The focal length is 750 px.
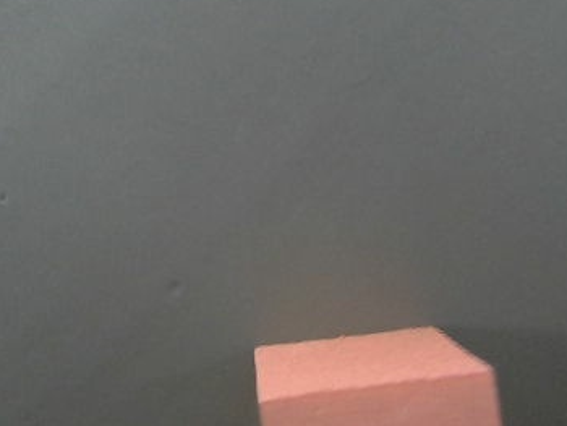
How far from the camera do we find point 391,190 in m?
0.25

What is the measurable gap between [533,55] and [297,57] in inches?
3.09

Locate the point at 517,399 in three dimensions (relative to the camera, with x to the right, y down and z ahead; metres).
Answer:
(0.076, 0.060, 0.255)

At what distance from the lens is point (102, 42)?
24.4 centimetres

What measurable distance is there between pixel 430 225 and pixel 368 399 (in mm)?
79

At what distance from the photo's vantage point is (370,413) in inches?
7.52

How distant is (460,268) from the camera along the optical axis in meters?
0.25

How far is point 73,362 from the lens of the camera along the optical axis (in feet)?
0.81

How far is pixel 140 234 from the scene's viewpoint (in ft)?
0.81

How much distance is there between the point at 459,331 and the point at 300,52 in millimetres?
105

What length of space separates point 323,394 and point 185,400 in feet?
0.24

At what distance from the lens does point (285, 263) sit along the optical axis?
25.0cm

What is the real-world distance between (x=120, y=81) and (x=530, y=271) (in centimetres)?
14.9

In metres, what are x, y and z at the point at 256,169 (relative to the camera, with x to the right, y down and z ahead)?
(-0.009, -0.014, 0.248)

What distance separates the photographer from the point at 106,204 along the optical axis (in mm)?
245

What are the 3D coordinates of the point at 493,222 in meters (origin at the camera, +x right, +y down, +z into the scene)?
(0.069, 0.003, 0.254)

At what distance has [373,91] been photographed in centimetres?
25.0

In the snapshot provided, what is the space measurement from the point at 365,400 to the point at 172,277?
84mm
